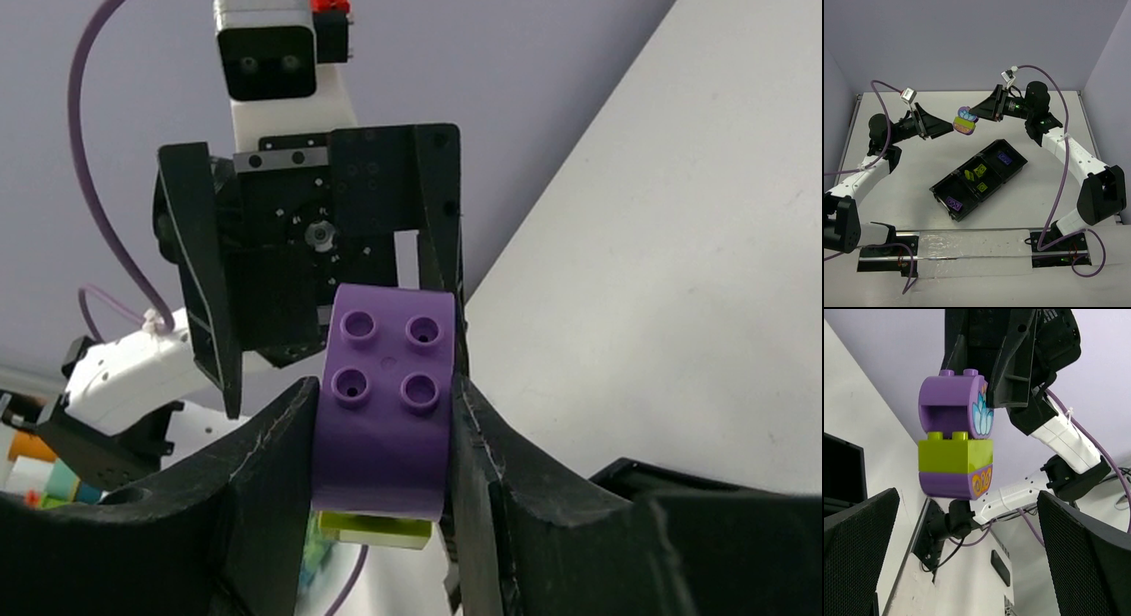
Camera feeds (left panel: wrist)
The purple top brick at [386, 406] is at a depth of 13.5 cm.
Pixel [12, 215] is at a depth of 69.2 cm.
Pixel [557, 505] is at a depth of 6.9 cm.
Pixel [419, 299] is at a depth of 15.2 cm.
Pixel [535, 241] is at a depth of 72.5 cm.
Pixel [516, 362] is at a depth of 67.6 cm.
